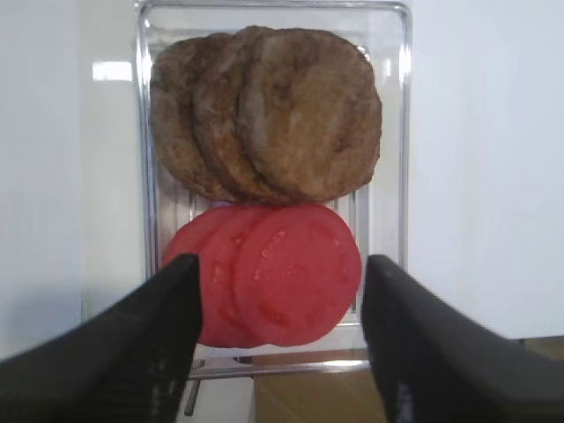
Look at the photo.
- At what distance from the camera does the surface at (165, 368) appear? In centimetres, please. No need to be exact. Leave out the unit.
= 9
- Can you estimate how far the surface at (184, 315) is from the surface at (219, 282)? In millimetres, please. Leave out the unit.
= 127
